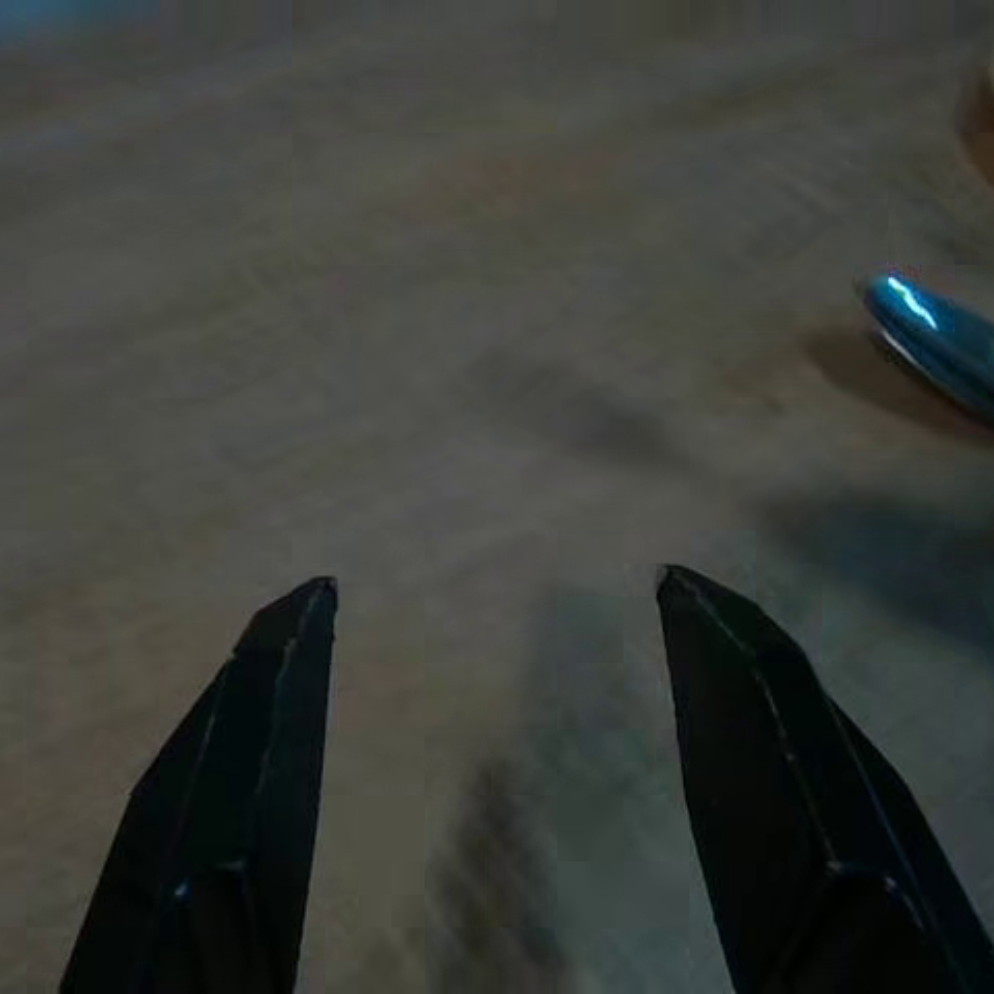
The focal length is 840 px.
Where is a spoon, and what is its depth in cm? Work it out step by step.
Location: (972, 357)
Edge pixels: (952, 401), (993, 322)
Size in the image = sqrt((993 - 952)**2 + (401 - 322)**2) = 89 px
Real size ~ 2.3 cm
Depth = focal length * real size / size in the image = 840 * 2.3 / 89 = 21.7 cm
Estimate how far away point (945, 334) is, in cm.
21.9
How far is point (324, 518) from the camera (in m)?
0.21
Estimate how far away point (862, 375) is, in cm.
23.6
